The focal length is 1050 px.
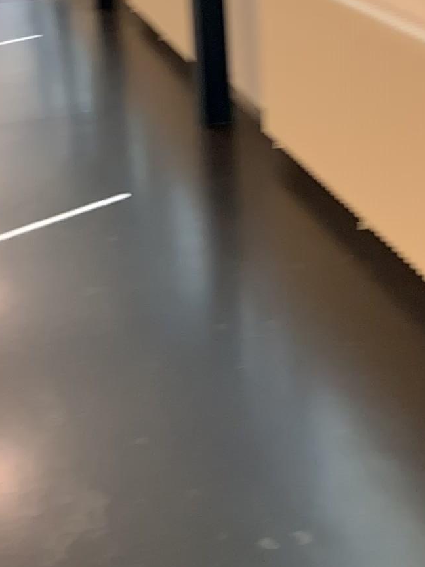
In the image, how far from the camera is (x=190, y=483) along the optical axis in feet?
8.38

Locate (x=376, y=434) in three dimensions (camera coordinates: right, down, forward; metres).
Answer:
(0.41, 0.38, 2.68)

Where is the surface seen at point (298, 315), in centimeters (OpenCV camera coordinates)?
(26, 10, 325)

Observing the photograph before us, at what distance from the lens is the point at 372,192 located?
12.5 ft

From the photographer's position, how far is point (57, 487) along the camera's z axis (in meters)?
2.57

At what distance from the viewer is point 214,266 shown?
3.60m

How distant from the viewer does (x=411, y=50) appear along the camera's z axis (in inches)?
128

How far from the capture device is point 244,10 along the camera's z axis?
16.0 feet

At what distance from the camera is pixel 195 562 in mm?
2308

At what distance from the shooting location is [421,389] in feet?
9.32

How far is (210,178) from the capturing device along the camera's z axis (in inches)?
172

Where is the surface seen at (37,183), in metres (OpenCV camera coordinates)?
(-0.73, -0.42, 4.42)
